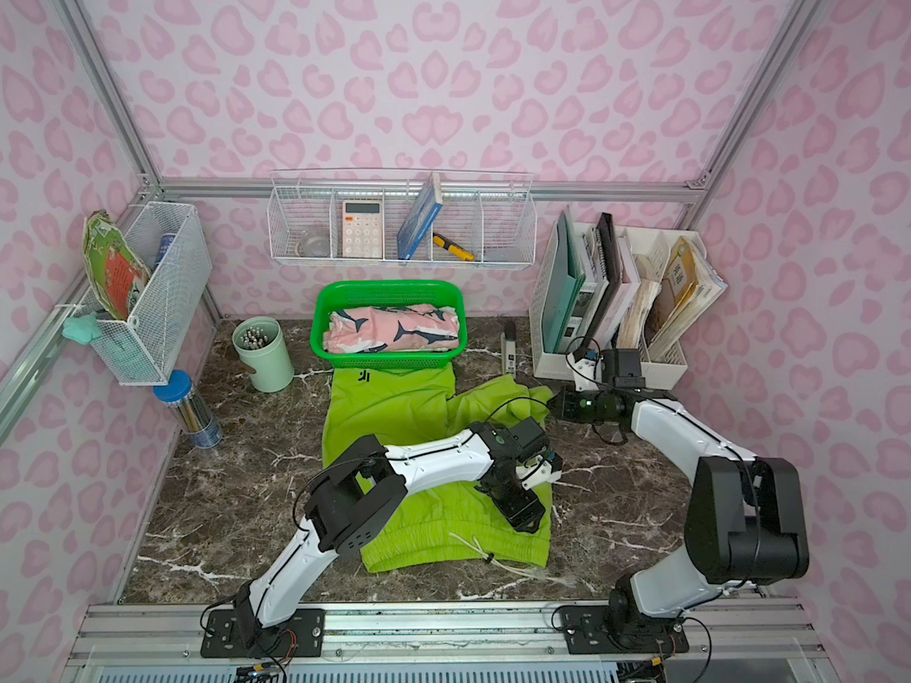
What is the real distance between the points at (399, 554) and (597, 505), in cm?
40.9
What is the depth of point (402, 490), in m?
0.526
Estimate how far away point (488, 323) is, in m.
1.219
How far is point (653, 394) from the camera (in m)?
0.674
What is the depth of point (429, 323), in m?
1.014
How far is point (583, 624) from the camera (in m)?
0.749
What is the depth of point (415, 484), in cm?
55.2
